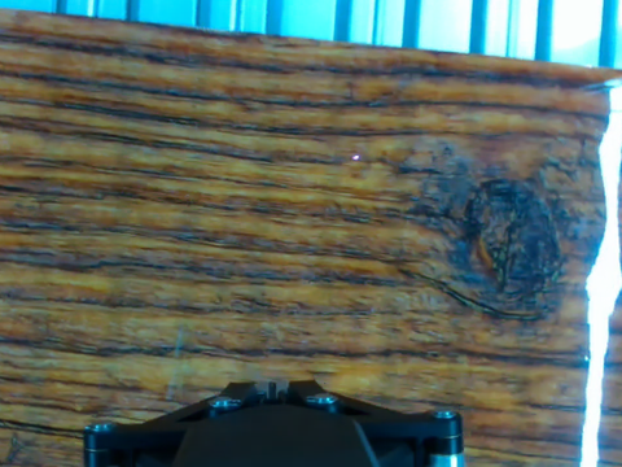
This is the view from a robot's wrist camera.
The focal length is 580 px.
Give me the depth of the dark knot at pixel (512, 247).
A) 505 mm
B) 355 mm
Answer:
B)
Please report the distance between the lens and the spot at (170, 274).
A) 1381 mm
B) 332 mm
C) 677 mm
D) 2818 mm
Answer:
B)
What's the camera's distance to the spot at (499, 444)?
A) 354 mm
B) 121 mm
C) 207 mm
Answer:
A)
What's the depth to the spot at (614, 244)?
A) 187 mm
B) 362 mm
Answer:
B)
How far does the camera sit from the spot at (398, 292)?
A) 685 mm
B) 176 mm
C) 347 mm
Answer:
C)
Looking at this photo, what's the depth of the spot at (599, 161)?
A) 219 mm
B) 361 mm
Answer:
B)
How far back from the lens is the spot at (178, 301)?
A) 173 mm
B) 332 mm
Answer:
B)
